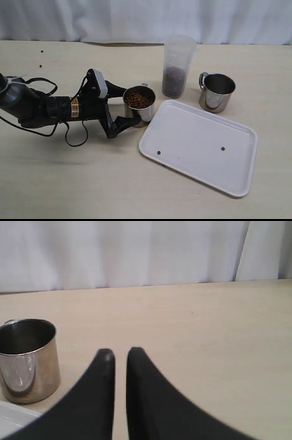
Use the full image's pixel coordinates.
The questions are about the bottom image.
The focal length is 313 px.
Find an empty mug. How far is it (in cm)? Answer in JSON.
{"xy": [26, 362], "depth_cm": 37.2}
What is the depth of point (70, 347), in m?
0.514
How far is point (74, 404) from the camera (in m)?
0.076
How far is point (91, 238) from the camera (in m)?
0.673
